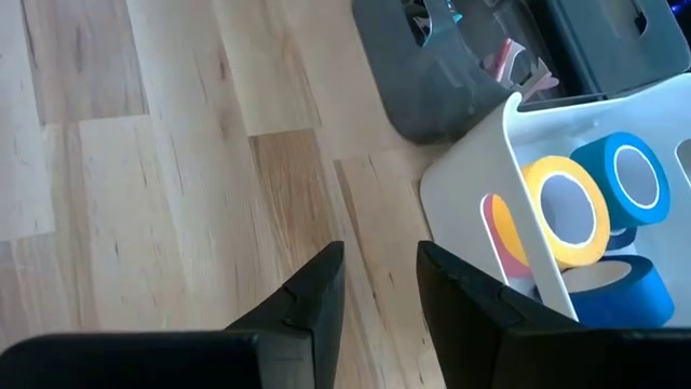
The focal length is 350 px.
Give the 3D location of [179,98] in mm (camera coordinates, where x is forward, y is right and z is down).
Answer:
(180, -89, -50)

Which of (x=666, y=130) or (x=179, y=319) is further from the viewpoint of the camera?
(x=666, y=130)

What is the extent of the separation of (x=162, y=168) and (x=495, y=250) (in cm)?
16.4

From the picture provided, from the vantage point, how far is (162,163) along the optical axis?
16.8 centimetres

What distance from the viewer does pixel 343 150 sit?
0.678ft

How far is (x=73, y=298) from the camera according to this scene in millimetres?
142

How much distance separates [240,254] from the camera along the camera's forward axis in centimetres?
17.0

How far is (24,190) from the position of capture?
14.5 centimetres

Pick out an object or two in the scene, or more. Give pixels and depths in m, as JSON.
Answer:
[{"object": "white bin", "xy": [463, 201], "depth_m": 0.179}, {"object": "yellow roll", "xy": [563, 211], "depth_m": 0.190}]

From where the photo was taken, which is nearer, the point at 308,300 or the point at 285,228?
the point at 308,300

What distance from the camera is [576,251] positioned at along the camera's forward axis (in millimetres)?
180

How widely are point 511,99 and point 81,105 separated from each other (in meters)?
0.20

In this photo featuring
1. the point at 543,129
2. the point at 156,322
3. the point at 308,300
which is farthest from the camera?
the point at 543,129

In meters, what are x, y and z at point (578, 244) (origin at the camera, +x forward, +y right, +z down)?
(0.182, 0.118, 0.026)

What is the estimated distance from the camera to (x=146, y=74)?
17.6cm

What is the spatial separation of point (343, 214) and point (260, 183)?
4.8 cm

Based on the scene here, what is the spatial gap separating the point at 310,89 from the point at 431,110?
7.3cm

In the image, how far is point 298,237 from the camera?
18.3 cm
